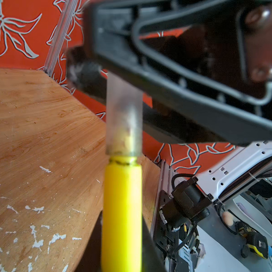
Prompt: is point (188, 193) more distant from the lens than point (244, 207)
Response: No

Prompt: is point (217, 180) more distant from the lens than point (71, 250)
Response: Yes

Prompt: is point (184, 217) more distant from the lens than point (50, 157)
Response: Yes

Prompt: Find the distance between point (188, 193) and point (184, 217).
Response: Best guess: 6.9 cm.

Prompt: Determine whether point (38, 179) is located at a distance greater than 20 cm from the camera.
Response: Yes

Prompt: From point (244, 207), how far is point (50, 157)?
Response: Just about 89.4 cm.

